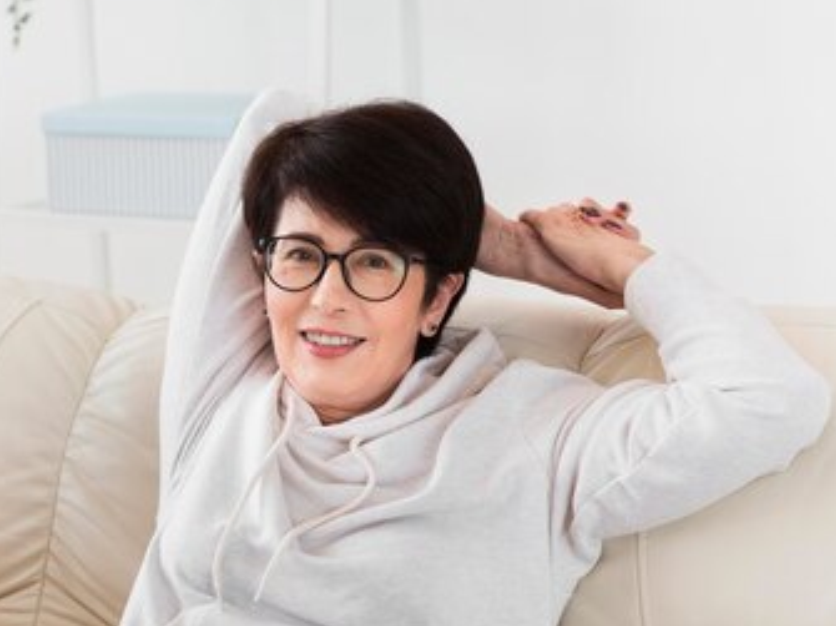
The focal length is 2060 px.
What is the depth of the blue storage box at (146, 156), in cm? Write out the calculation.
Edges: (42, 120), (241, 119)
True size: about 30.4 cm
Size in the image = sqrt((241 - 42)^2 + (120 - 119)^2) = 199 px
Depth = focal length * true size / size in the image = 2060 * 30.4 / 199 = 314.7 cm
